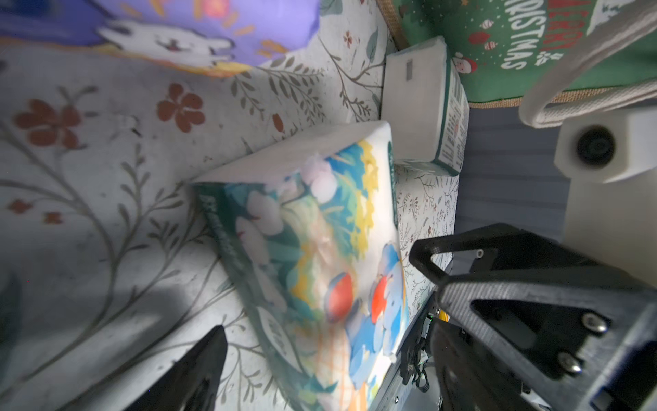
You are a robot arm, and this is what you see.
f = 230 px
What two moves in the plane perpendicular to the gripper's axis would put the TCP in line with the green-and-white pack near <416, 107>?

0.074 metres to the right / 0.069 metres up.

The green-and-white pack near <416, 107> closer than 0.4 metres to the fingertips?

Yes.

